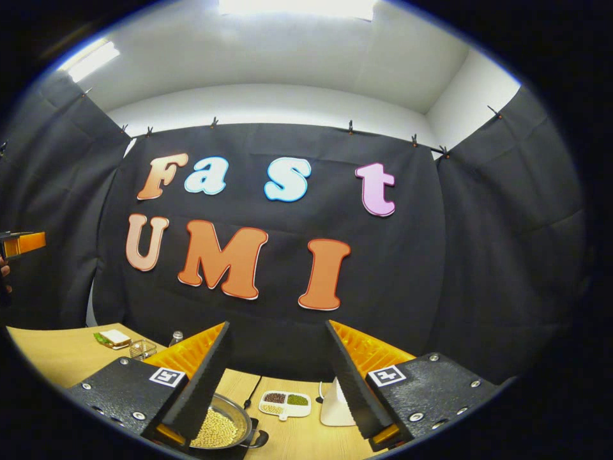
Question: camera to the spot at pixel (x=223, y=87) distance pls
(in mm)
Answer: It's about 1372 millimeters away.

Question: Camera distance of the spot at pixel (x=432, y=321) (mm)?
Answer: 611 millimeters or so.

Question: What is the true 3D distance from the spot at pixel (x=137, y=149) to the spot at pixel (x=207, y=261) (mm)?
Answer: Approximately 966 millimeters.

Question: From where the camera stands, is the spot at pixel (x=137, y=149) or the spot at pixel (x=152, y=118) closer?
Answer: It looks like the spot at pixel (x=137, y=149) is nearer.

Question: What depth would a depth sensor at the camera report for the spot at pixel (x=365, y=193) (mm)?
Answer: I'd estimate 680 millimeters.

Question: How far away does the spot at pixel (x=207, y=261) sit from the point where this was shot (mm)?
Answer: About 659 millimeters.

